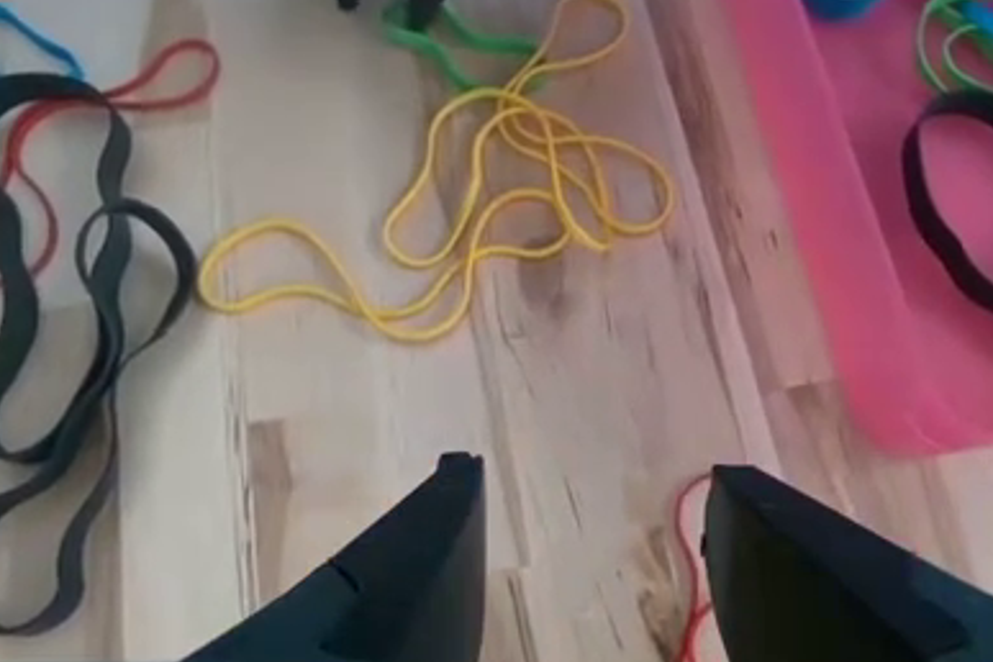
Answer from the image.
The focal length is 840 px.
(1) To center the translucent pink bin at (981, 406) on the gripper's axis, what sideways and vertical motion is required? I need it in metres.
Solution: 0.144 m to the right, then 0.064 m down
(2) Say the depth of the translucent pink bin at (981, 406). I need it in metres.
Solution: 0.284 m
